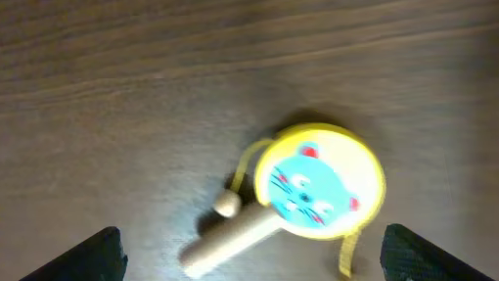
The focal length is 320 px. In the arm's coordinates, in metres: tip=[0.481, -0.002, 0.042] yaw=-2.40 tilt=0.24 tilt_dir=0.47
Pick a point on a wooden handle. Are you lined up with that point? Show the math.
Wooden handle: pixel (246, 230)
Where the gripper would land: (276, 176)
Gap right in the picture ≈ -0.012 m
Gap up in the picture ≈ -0.027 m
Picture right, in the arm's axes = (cos(yaw), sin(yaw)) = (cos(-2.40), sin(-2.40)) = (-0.737, -0.675)
Picture up, in the arm's axes = (-sin(yaw), cos(yaw)) = (0.675, -0.737)
Move = gap right * picture right + gap up * picture up = -0.012 * (-0.737, -0.675) + (-0.027) * (0.675, -0.737) = (-0.009, 0.028) m
New position = tip + move = (0.481, -0.002) + (-0.009, 0.028) = (0.472, 0.026) m
Distance to move = sqrt((-0.009)^2 + 0.028^2) = 0.029 m
Lined up (within 0.02 m)? 0.029 >= 0.02, so no
